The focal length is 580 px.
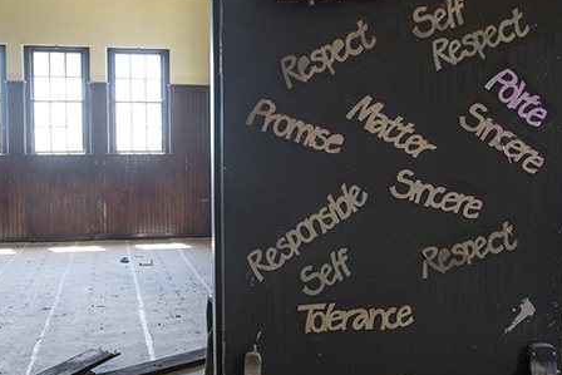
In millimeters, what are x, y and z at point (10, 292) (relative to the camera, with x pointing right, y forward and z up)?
(-2496, 5419, -973)

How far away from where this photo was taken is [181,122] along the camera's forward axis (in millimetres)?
8770

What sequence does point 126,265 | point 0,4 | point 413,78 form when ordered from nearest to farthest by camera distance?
point 413,78 < point 126,265 < point 0,4

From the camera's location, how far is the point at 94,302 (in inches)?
200

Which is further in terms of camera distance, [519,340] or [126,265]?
[126,265]

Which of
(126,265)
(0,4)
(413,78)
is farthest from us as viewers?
(0,4)

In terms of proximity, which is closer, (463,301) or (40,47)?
(463,301)

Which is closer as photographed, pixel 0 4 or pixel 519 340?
pixel 519 340

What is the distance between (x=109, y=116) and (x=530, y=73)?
7671 mm

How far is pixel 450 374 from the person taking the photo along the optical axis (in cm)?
166

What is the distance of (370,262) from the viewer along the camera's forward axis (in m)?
1.63

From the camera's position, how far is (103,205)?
8556mm

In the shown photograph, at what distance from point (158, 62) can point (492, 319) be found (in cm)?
778

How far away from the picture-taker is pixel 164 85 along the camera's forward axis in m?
8.70

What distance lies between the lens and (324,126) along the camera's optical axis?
5.23ft

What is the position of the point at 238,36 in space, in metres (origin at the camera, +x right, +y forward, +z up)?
(-0.11, 1.57, 0.41)

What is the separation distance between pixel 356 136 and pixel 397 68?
214 millimetres

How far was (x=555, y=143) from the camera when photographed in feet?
5.26

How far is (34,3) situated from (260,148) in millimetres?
7771

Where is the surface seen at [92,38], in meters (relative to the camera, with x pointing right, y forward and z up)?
(-2.71, 8.38, 2.15)

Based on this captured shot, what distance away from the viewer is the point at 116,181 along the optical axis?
857cm

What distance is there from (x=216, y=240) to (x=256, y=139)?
0.37 m

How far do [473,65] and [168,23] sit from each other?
7.66 m
